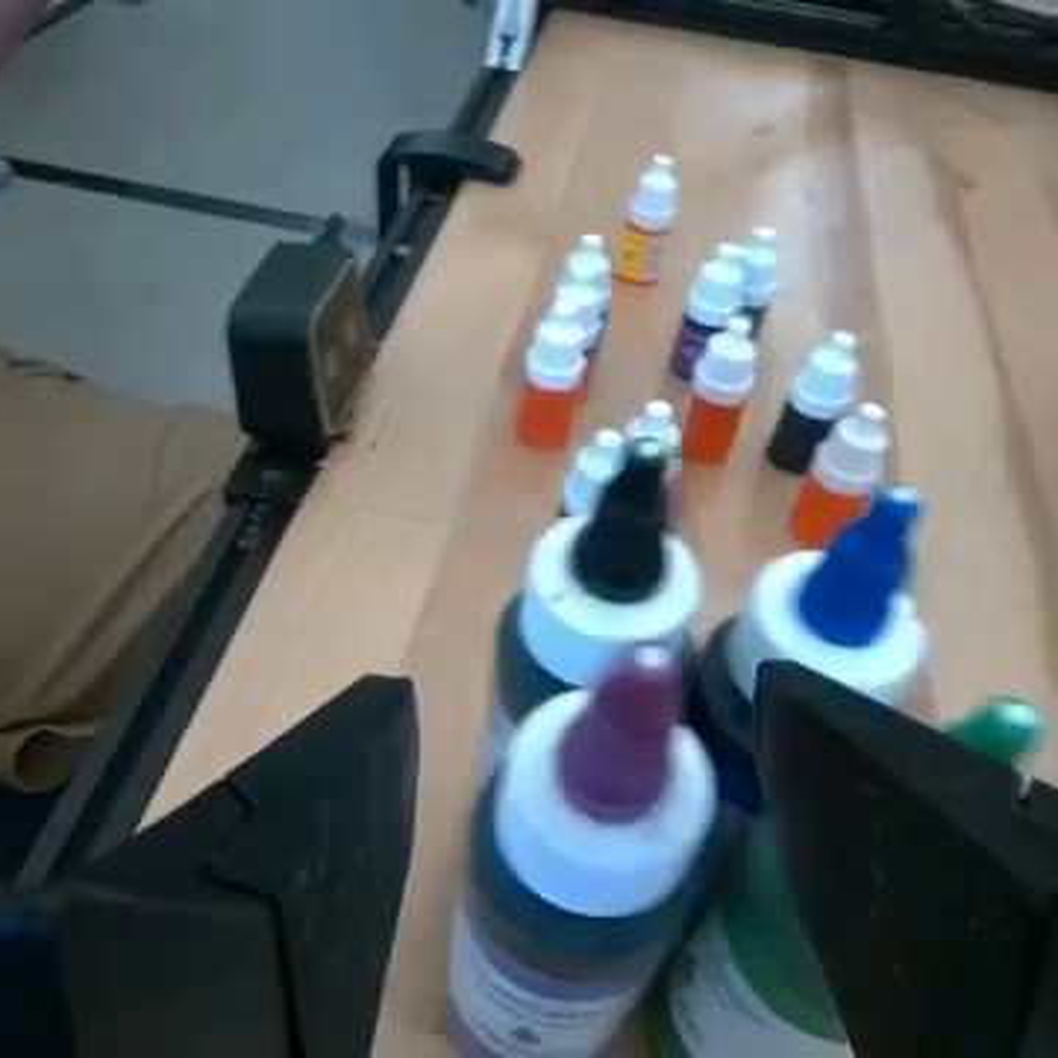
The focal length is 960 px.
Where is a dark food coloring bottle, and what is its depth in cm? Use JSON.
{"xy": [824, 392], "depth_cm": 28.9}
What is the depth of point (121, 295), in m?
1.669
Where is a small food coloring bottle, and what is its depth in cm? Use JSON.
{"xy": [653, 204], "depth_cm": 35.9}
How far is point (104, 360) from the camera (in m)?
1.550
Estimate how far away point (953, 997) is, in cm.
6.9
